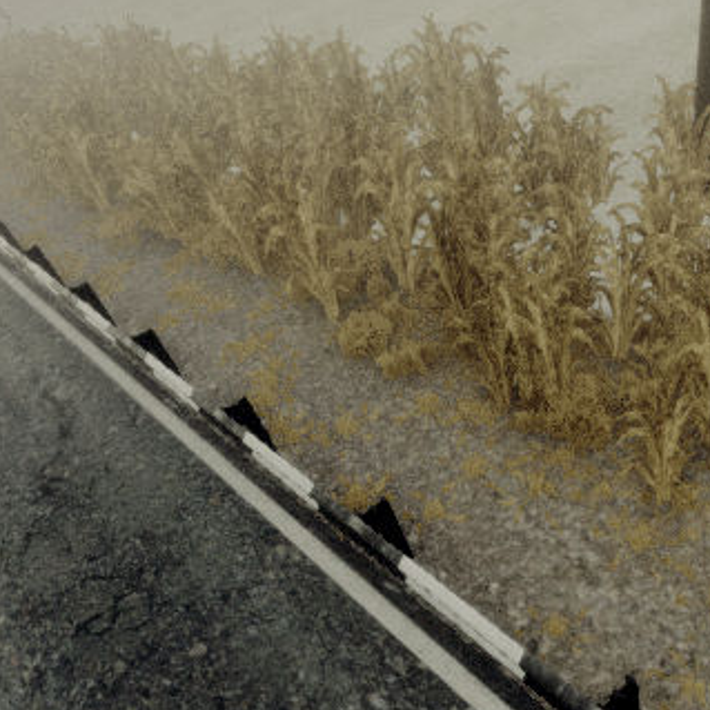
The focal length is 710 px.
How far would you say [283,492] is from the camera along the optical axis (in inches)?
265

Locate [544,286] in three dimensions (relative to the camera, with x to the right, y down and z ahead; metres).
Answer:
(1.68, -0.59, 6.34)

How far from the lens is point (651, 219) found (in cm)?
673

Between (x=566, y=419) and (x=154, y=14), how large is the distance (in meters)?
29.5

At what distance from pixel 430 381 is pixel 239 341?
281 cm

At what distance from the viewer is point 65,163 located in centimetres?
1344

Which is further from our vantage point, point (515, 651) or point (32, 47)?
point (32, 47)

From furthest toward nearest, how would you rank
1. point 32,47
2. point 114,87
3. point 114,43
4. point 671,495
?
1. point 32,47
2. point 114,43
3. point 114,87
4. point 671,495

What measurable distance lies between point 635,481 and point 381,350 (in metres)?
3.14

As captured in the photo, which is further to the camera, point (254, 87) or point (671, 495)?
point (254, 87)

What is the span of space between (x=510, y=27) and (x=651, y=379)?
12.1 metres

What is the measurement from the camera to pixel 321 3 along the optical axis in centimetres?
2284

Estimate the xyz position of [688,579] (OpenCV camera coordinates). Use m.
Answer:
(2.39, 1.62, 4.96)

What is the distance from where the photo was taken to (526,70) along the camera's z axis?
1385 centimetres

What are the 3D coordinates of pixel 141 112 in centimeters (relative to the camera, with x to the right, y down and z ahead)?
(-461, -520, 1588)

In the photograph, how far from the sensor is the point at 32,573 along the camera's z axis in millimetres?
6671

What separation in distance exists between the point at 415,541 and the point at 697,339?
2.72m

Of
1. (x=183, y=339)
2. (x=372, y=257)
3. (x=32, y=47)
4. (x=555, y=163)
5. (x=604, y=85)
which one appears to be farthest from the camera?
(x=32, y=47)

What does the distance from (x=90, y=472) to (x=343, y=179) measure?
5.59 m

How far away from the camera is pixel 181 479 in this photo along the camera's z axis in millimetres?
7134

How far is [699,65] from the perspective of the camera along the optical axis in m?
7.96

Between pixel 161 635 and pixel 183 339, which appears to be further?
pixel 183 339

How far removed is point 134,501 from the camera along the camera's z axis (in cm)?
705
